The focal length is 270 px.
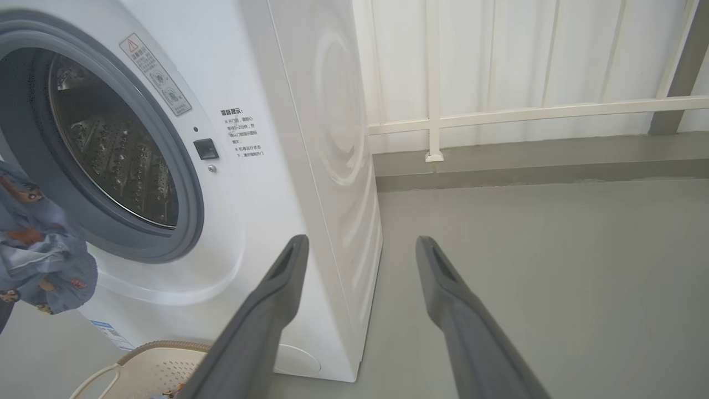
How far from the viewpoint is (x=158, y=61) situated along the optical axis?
0.25 m

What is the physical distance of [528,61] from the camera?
93.4 cm

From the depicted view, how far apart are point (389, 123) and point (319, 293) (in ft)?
3.09

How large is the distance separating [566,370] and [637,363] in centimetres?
12.0

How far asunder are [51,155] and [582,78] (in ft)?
4.70

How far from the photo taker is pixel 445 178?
1.06 meters

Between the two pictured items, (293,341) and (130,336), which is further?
(130,336)

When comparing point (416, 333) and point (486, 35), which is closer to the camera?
point (416, 333)

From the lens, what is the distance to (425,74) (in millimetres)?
1036

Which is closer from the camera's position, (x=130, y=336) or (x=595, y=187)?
(x=130, y=336)

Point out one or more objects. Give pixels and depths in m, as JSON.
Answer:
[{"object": "blue label", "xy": [114, 334], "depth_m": 0.591}, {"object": "white panelled wall", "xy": [526, 66], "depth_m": 0.944}]

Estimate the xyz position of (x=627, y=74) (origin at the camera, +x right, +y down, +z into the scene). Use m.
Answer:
(0.932, -0.499, 0.870)

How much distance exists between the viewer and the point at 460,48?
0.96m

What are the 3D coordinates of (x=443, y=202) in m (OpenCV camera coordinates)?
(0.332, -0.069, 0.998)

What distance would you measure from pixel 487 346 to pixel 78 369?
974 millimetres

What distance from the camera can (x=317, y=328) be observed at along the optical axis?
16.21 inches

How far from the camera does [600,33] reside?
0.83m

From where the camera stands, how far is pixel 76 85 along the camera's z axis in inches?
17.22
